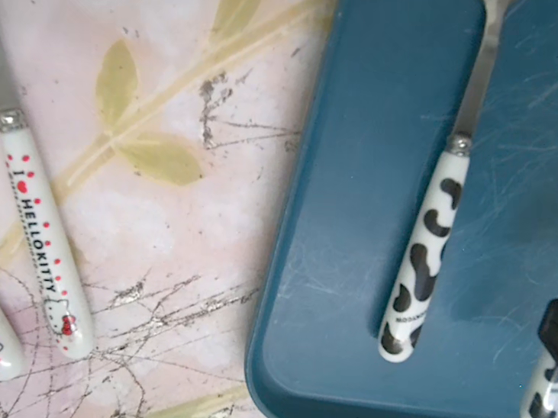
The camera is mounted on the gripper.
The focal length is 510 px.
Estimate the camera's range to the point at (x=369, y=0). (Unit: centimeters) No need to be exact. 17 centimetres
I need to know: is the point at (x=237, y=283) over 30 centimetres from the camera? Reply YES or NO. NO
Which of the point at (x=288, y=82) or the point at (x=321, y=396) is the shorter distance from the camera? The point at (x=288, y=82)
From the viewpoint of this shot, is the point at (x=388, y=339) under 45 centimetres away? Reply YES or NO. YES
